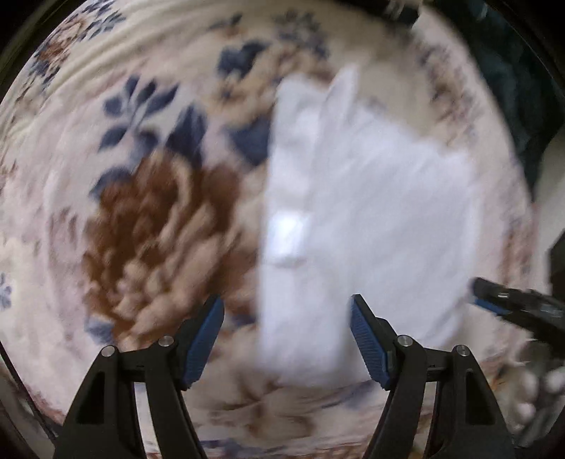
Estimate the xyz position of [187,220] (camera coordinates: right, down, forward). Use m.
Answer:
(-0.061, -0.012, 0.130)

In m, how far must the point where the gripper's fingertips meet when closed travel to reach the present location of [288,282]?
0.016

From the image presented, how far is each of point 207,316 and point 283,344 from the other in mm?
77

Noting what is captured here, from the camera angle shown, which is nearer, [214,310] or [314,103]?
[214,310]

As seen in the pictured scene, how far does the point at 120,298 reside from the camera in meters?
0.119

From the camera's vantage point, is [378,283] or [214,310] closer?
[214,310]

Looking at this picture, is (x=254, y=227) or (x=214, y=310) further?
(x=254, y=227)

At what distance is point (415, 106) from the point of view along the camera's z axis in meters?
0.176

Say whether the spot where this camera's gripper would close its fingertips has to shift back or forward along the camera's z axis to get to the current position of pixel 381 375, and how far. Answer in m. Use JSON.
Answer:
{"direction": "back", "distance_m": 0.066}

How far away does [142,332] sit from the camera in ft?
0.405

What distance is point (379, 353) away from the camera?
0.072 metres

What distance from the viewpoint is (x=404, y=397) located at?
1.76 inches

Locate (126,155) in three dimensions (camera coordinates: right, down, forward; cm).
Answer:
(-11.3, -6.1, 11.8)

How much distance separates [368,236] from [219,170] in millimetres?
112

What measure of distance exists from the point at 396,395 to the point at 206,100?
0.636 ft

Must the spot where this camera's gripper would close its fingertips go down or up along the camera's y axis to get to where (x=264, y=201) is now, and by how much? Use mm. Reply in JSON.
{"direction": "up", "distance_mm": 60}

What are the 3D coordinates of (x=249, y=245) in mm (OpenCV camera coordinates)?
(-22, 4, 142)

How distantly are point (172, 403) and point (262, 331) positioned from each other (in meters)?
0.106

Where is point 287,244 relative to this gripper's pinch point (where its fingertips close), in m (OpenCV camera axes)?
(0.004, -0.031, 0.011)

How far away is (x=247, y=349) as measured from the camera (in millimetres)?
144

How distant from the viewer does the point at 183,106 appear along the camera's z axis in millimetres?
125

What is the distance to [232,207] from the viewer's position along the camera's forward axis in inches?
5.41

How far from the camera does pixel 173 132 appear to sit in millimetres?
125

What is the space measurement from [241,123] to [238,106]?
1.5 centimetres

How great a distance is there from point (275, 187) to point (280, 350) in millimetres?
118
